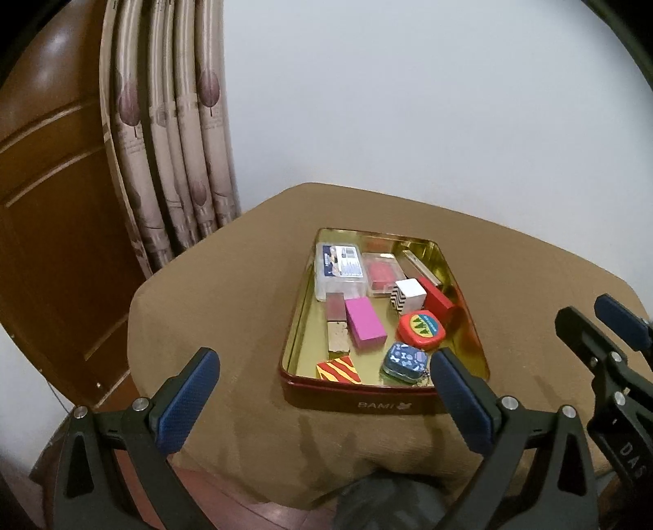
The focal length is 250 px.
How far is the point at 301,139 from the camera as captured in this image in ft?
2.221

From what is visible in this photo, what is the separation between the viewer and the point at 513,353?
0.822 ft

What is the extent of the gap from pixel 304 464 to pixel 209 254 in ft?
1.225

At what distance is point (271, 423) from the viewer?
20.8 centimetres

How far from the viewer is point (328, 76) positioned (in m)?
0.519

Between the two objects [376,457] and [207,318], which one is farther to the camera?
[207,318]

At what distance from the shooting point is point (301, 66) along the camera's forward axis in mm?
522

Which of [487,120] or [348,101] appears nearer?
[487,120]

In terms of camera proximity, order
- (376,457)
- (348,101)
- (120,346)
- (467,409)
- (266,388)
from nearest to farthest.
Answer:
1. (467,409)
2. (376,457)
3. (266,388)
4. (348,101)
5. (120,346)

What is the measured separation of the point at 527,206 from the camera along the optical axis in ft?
1.565

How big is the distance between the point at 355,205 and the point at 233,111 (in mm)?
571

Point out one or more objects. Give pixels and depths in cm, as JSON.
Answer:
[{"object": "red-and-yellow striped block", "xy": [339, 370], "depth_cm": 19.5}, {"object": "yellow-and-green badge", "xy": [421, 329], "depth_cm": 25.0}, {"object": "magenta rectangular block", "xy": [365, 328], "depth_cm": 25.7}, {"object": "desk", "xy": [229, 294], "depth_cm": 34.0}, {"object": "printed label", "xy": [339, 271], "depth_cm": 31.4}, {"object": "small blue patterned tin", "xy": [405, 362], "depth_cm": 21.1}]

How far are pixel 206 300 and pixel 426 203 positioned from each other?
1.945 ft

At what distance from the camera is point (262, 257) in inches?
16.38

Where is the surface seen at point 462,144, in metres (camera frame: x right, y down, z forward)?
(0.338, -0.324, 0.489)

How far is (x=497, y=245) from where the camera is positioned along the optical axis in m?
0.473

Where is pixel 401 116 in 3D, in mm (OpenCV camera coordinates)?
(191, -403, 519)

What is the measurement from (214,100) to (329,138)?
44.6 cm
